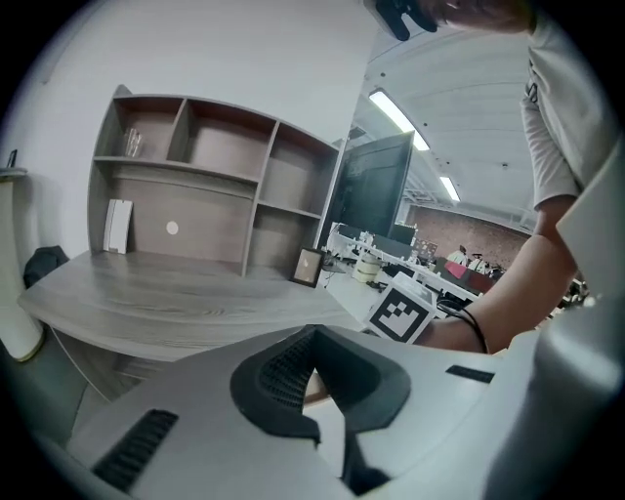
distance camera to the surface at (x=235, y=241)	0.58 m
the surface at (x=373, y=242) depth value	2.72 m
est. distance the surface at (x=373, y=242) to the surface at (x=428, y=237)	3.03 m
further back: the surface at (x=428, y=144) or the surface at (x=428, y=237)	The surface at (x=428, y=237)
